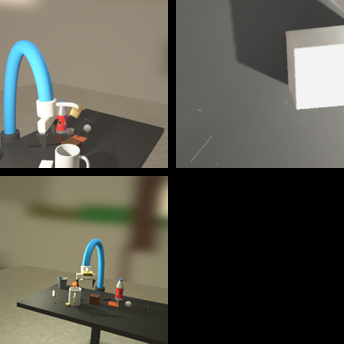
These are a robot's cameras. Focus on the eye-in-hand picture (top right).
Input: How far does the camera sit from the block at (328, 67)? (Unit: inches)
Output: Roughly 7.7 inches
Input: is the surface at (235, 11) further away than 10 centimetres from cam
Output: Yes
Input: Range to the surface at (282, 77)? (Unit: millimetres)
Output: Roughly 232 millimetres
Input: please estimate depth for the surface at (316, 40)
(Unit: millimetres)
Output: Roughly 197 millimetres
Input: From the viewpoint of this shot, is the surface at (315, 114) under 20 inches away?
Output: Yes
